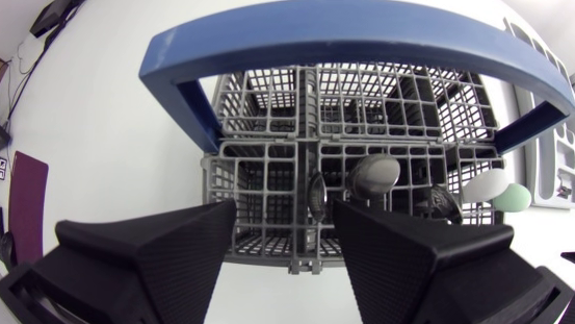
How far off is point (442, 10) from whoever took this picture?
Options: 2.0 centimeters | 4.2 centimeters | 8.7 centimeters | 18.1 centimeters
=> 4.2 centimeters
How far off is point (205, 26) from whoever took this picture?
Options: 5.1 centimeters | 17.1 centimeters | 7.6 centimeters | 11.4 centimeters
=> 5.1 centimeters
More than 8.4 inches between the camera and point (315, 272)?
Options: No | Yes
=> No
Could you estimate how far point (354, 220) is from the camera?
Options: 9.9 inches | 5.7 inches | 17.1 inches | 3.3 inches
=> 3.3 inches
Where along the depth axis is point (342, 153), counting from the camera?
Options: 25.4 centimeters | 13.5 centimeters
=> 13.5 centimeters
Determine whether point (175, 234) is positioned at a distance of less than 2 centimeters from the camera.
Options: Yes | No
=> No
